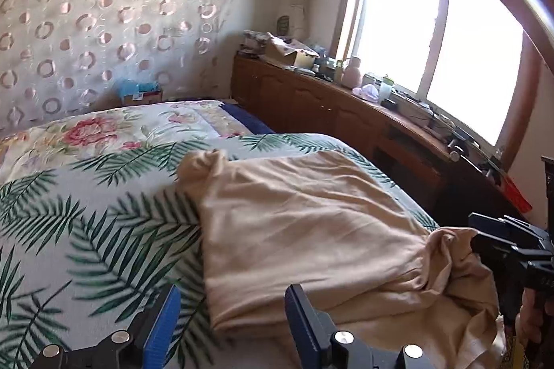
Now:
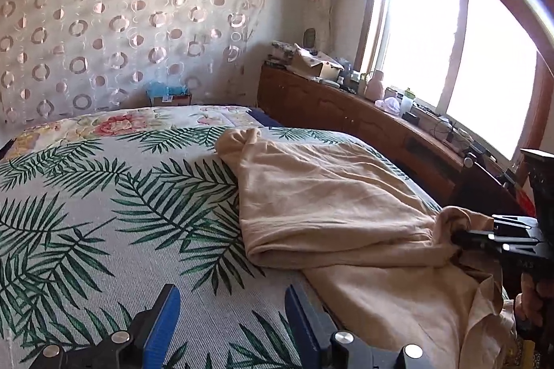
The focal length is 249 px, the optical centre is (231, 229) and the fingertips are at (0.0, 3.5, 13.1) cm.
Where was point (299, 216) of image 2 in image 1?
[272, 272]
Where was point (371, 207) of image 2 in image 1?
[355, 244]
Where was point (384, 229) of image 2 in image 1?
[370, 278]
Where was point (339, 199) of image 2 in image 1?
[319, 237]
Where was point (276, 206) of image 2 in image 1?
[245, 257]
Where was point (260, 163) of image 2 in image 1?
[226, 198]
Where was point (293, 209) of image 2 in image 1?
[266, 258]
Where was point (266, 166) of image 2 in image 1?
[234, 202]
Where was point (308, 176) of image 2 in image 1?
[283, 209]
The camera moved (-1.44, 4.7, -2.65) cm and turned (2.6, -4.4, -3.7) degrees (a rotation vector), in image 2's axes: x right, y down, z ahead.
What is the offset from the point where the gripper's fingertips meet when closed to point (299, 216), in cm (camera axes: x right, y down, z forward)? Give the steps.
In image 1: (272, 272)
Lens distortion: small
With the camera's turn undone = (272, 272) rotated by (-2.6, 4.4, 3.7) degrees = (289, 288)
Parallax in y = 288 - 216 = 72 px
Pixels from centre = 288 - 229 = 59 px
Depth = (focal length * move down - pixels from centre * move ahead) / parallax = (249 * 4.7 - 59 * (-2.65)) / 72 = (1170.3 - (-156.35)) / 72 = 1326.65 / 72 = 18.4 cm
Right of the camera: about 5.2 cm
Down from the camera: about -1.0 cm
From the fingertips = (right, down, depth) - fingertips = (5.2, -1.0, 18.4) - (0.0, 3.5, 13.1) = (5.2, -4.5, 5.3) cm
Between the fingers? no
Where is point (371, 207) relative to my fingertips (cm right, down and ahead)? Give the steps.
In image 1: (355, 244)
Lens distortion: too large to triangulate
Depth: about 20.6 cm
Right of the camera: about 13.1 cm
Down from the camera: about -2.2 cm
From the fingertips = (right, down, depth) - fingertips = (13.1, -2.2, 20.6) - (0.0, 3.5, 13.1) = (13.1, -5.7, 7.5) cm
Between the fingers? no
